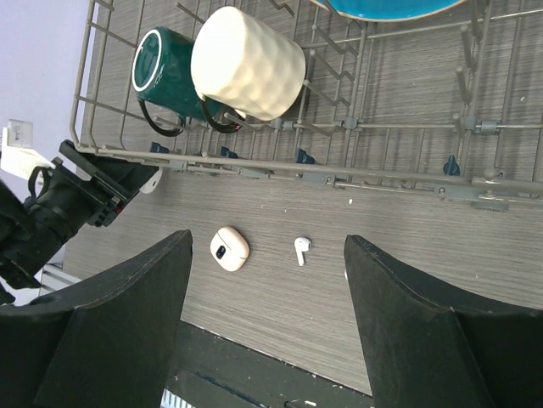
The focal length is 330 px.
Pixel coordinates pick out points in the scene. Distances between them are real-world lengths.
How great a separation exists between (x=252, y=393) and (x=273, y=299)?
11.7 centimetres

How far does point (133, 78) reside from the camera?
1.254 feet

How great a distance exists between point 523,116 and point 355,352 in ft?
0.866

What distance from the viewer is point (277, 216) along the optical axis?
0.399 metres

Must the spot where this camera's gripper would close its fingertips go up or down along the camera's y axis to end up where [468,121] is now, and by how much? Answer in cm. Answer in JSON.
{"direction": "up", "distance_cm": 8.4}

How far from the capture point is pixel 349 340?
33.9 centimetres

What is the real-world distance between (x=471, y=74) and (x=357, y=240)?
0.844 feet

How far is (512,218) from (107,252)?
584 mm

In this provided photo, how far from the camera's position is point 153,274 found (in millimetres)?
104

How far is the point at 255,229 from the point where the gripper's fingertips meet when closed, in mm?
266

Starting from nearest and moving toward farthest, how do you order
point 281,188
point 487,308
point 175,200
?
point 487,308 → point 281,188 → point 175,200

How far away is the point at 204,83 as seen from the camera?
313mm

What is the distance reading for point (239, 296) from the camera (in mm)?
418

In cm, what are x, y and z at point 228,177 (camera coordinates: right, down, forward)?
(-5.9, -3.5, 44.5)

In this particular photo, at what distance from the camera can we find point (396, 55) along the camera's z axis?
0.339 metres

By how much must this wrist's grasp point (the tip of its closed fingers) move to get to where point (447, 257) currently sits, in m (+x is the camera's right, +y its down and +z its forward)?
(0.161, 0.031, 0.149)

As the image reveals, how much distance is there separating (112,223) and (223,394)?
0.342m

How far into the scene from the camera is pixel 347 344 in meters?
0.340

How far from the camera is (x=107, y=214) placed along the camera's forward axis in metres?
0.415

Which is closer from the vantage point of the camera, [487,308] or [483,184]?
[487,308]

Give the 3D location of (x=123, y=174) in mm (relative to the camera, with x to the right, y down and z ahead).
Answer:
(-192, -37, 424)

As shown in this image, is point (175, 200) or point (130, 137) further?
point (130, 137)

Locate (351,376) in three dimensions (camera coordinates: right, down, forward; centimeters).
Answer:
(8.0, 17.5, 33.5)

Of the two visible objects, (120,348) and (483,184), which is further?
(483,184)

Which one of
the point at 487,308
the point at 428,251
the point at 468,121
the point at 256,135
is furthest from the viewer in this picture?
the point at 256,135

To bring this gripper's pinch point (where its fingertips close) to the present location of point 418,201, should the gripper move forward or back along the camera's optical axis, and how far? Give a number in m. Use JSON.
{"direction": "forward", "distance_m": 0.167}

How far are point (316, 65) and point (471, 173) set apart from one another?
0.205 metres
